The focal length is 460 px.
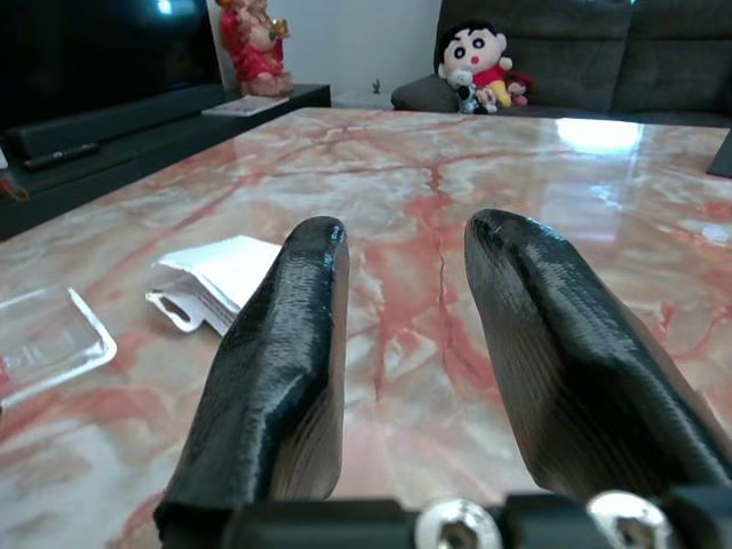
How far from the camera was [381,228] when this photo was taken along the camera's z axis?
0.418m

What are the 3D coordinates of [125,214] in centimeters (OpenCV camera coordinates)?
(-24.8, -5.4, 47.8)

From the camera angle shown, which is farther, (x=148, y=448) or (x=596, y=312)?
(x=148, y=448)

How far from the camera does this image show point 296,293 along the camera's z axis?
6.6 centimetres

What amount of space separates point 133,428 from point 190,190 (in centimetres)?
34.9

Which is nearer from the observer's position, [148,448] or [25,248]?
[148,448]

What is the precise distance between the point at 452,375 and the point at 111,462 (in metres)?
0.174

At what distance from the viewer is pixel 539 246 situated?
0.073 metres

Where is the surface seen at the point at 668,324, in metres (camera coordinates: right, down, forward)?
(0.189, 0.036, 0.287)

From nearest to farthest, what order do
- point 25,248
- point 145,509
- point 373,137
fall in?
point 145,509 < point 25,248 < point 373,137

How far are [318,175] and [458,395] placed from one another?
366 mm

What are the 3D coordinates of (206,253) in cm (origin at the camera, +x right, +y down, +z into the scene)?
(-11.5, -1.0, 33.7)

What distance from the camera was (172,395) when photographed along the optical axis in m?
0.252

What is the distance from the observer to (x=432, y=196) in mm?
477

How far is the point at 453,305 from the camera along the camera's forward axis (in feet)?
1.018

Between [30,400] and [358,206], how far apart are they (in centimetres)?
30.6

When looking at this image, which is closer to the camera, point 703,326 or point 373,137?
point 703,326

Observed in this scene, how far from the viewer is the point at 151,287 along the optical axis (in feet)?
1.147

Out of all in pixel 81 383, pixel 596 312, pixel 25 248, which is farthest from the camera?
pixel 25 248

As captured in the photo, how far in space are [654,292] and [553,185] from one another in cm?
20.2

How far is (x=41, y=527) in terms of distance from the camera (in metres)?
0.191

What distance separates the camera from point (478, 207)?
450mm

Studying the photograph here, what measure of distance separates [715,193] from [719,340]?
0.261m
